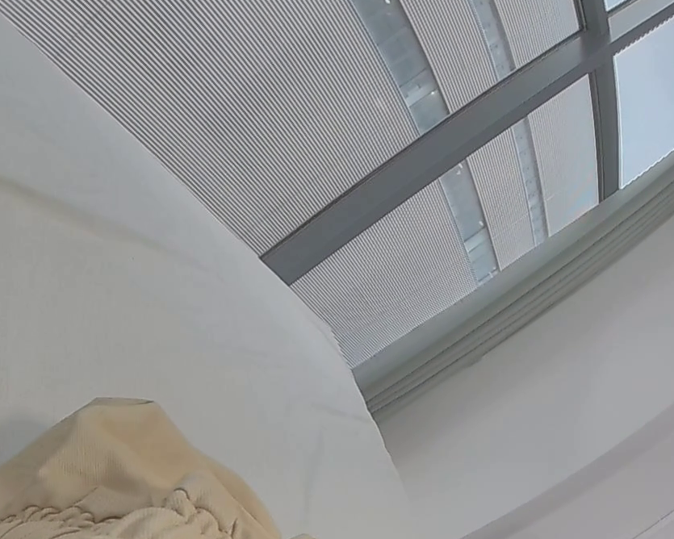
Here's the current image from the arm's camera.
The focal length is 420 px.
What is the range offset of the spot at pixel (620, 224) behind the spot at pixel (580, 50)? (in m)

About 0.5 m

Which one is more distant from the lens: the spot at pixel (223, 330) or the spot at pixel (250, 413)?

The spot at pixel (223, 330)

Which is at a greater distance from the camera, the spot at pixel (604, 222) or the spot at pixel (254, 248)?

The spot at pixel (604, 222)

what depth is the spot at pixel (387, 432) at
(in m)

About 2.1 m

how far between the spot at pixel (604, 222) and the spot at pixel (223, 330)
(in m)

About 2.0 m

